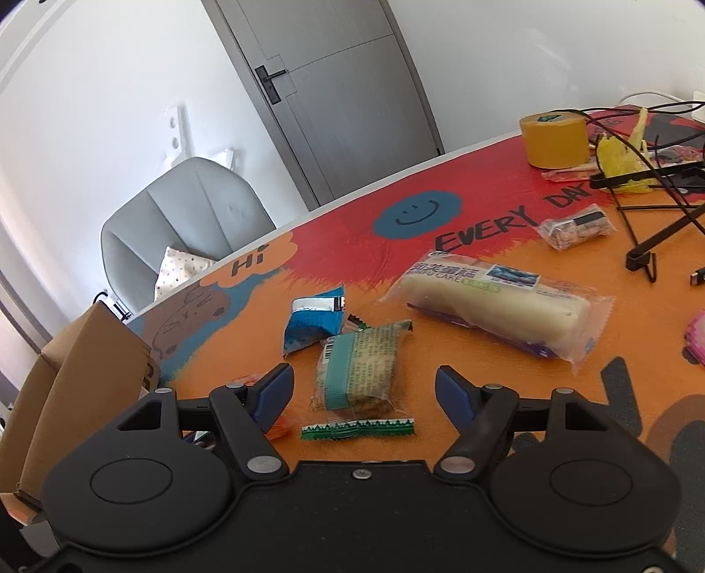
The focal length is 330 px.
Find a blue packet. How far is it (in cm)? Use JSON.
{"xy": [315, 319], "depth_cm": 21.6}
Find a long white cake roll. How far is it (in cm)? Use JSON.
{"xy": [498, 303], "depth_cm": 16.3}
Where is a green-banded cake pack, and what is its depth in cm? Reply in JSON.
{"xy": [359, 366], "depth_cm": 17.8}
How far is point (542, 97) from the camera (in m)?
0.714
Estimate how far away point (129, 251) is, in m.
0.708
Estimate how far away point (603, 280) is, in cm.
17.4
